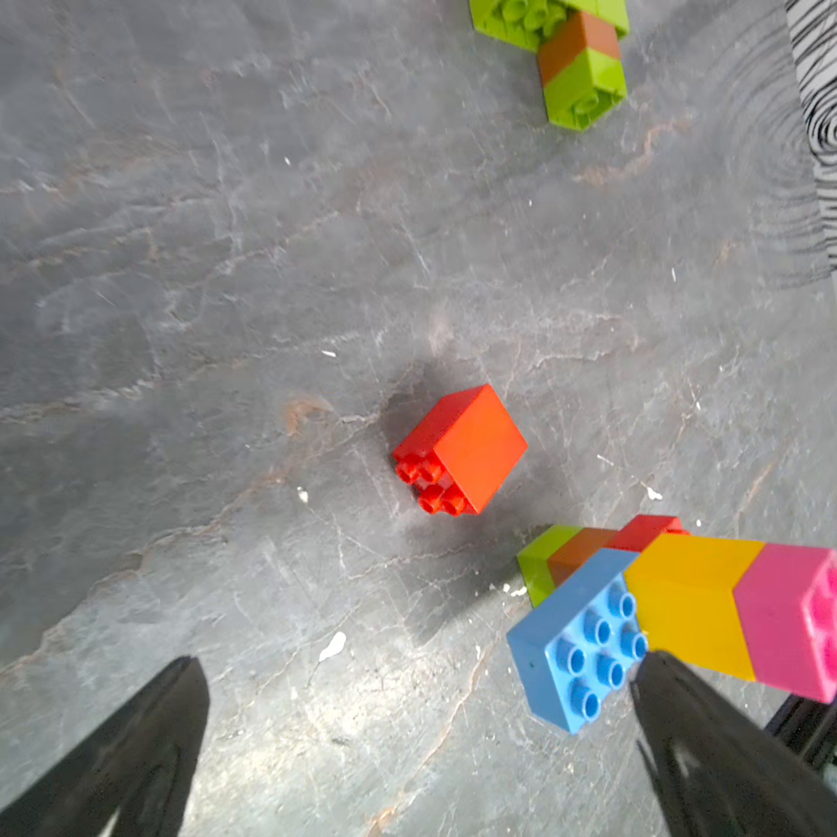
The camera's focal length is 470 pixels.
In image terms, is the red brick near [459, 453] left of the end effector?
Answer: no
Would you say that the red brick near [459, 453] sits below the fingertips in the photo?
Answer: no
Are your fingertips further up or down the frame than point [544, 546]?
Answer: down
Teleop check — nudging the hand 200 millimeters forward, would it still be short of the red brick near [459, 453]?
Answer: no
